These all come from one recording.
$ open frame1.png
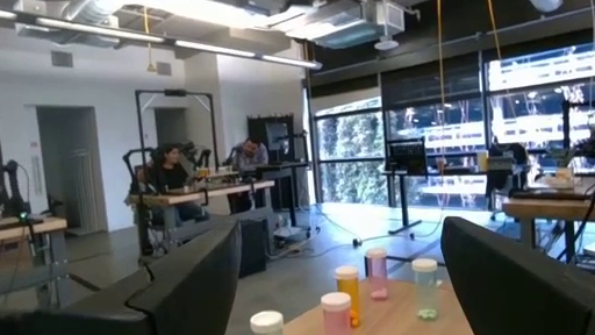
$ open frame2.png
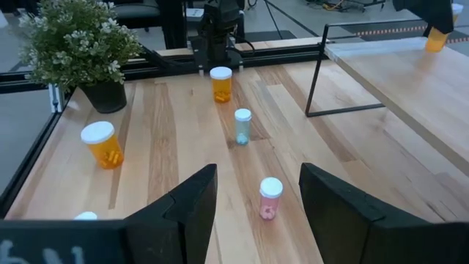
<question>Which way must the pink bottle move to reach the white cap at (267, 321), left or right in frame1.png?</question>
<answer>Left</answer>
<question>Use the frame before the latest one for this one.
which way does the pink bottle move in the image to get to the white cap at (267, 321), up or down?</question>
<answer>Down</answer>
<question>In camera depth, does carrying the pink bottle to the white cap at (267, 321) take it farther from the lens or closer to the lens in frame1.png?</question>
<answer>Closer</answer>
